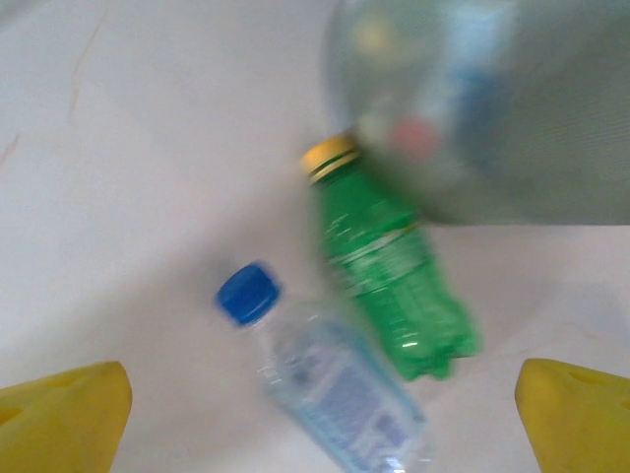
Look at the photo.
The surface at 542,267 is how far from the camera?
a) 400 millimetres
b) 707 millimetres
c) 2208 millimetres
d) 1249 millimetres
a) 400 millimetres
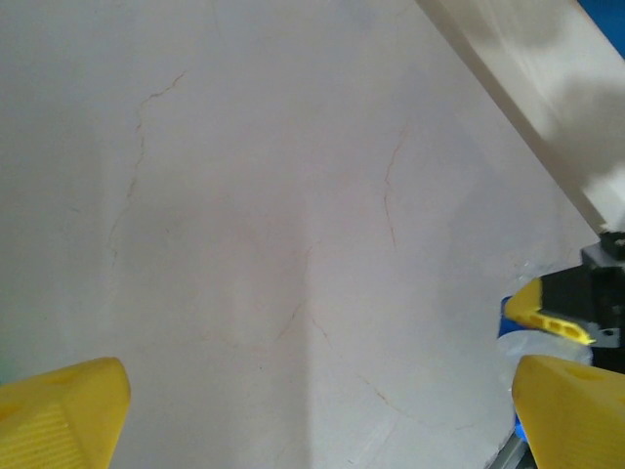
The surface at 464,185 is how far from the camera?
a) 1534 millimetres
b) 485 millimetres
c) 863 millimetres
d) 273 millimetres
b) 485 millimetres
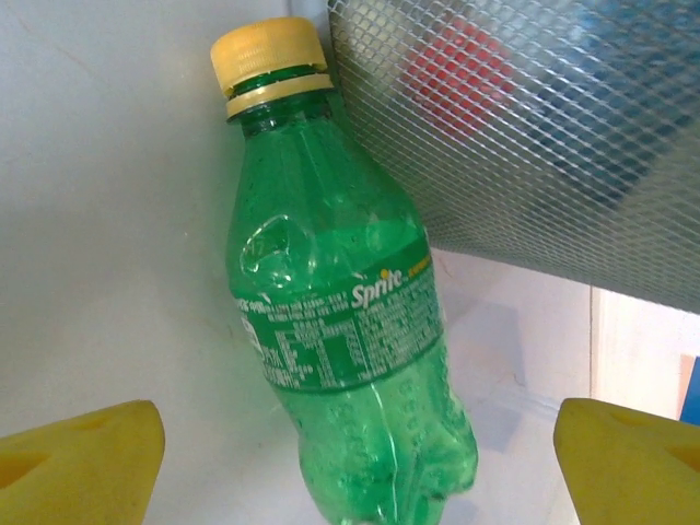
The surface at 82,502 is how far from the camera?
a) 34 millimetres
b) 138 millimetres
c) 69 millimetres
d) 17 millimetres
c) 69 millimetres
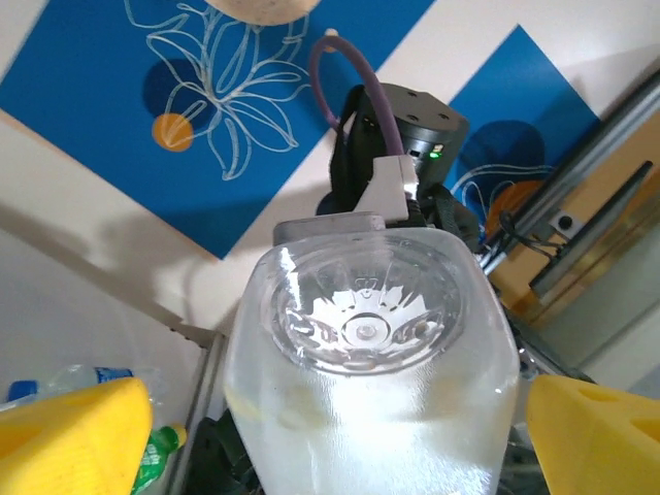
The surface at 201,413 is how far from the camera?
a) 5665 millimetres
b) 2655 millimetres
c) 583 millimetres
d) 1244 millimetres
c) 583 millimetres
